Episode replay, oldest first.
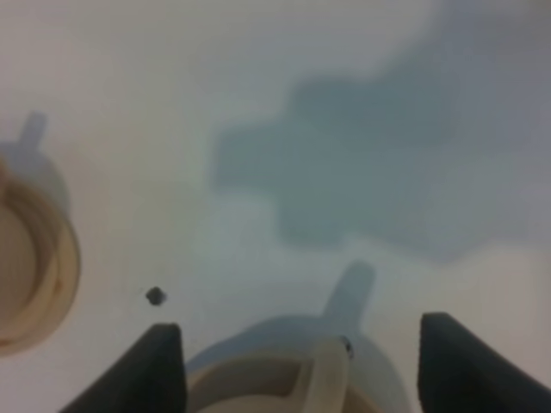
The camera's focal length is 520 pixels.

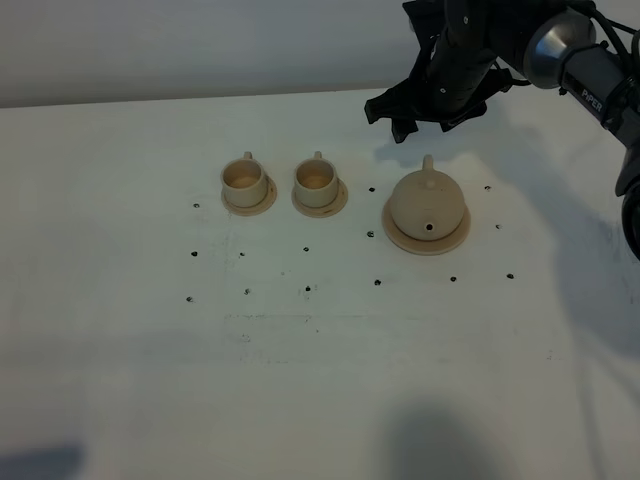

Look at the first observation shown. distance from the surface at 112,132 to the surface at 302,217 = 3.4 inches.
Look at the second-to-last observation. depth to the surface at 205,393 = 7.6 inches.
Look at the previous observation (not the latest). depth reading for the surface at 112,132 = 8.4 inches.
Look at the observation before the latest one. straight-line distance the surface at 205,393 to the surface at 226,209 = 2.8 inches.
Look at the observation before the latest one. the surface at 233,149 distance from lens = 8.3 inches.
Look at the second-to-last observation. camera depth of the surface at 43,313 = 8.3 inches.
